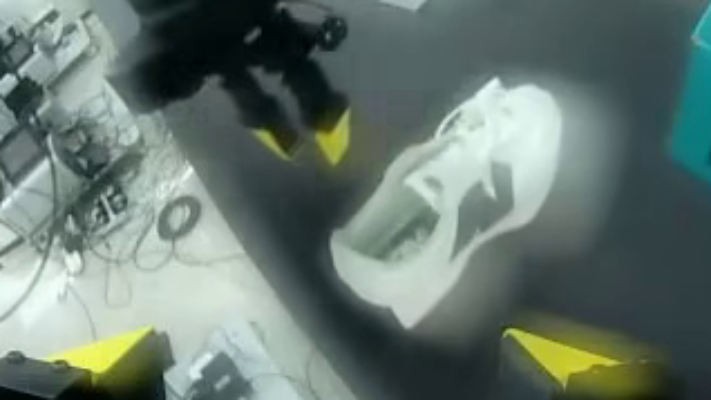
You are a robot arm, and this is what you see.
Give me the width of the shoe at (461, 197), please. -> 11.9 cm
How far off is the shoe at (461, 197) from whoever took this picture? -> 39.1 cm
